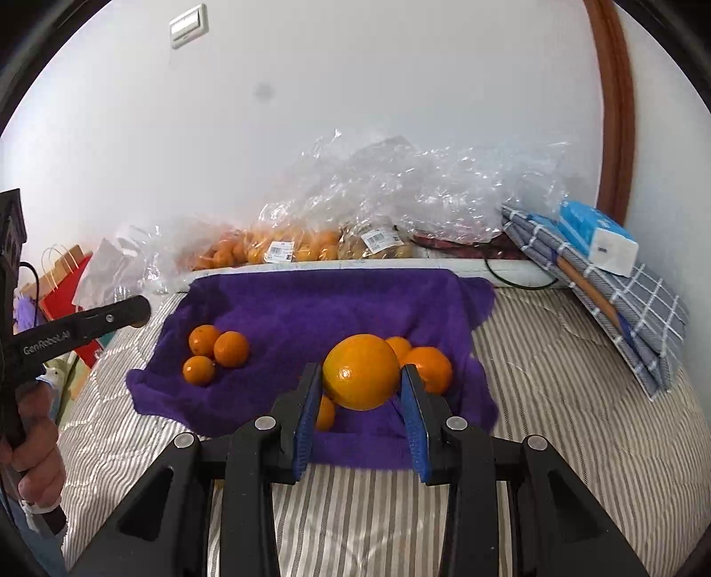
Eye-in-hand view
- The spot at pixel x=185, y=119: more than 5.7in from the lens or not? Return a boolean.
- true
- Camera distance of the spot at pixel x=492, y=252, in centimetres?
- about 33.9cm
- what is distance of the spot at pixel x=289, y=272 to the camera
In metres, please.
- about 0.345m
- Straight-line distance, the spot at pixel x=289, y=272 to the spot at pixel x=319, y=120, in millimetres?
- about 268mm
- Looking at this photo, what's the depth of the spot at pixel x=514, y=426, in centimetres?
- about 18.5cm
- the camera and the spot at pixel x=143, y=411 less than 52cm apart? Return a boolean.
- true
